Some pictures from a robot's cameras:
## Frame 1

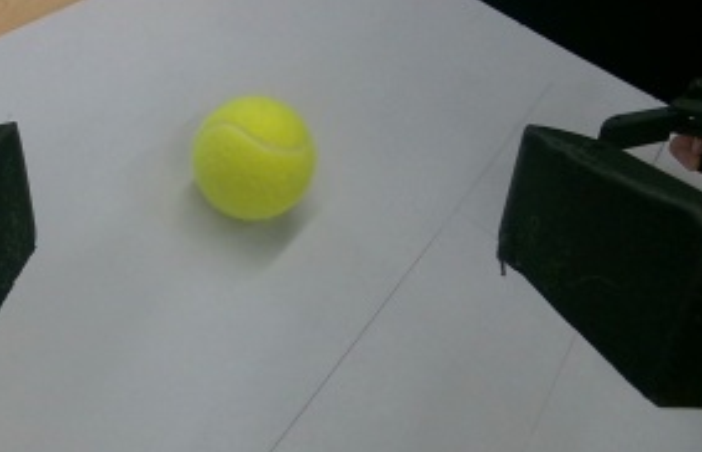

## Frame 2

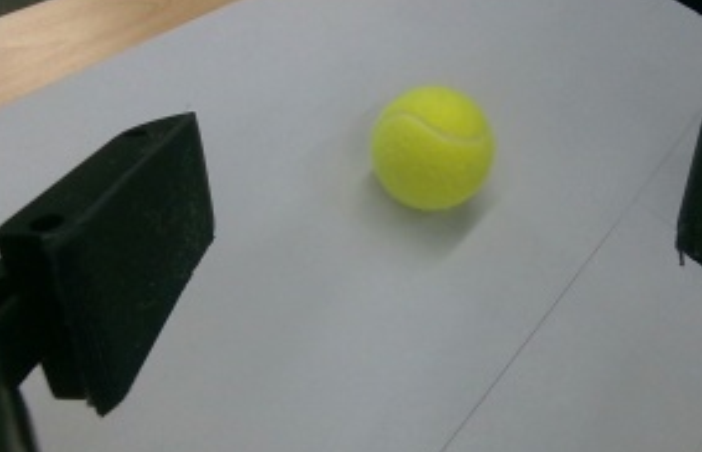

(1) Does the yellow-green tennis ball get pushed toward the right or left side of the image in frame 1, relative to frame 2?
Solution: left
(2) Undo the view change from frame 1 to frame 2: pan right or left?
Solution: right
